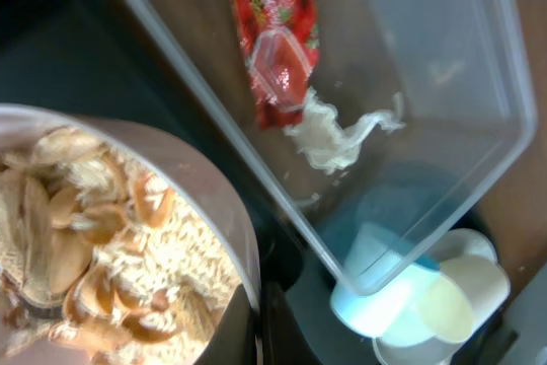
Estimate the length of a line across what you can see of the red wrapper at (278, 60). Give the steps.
Real span ≈ 5.2 cm
Endpoints: (247, 64), (317, 57)
Span in pixels = √((317 - 247)² + (64 - 57)²) = 70 px
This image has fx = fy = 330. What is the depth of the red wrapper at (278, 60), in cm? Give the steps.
Depth = focal length · real span / span in pixels = 330 · 5.2 / 70 = 24.5 cm
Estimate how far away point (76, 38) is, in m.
0.20
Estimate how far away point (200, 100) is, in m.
0.24
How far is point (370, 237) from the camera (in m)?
0.29
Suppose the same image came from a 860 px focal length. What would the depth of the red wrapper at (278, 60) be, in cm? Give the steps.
Depth = focal length · real span / span in pixels = 860 · 5.2 / 70 = 63.9 cm
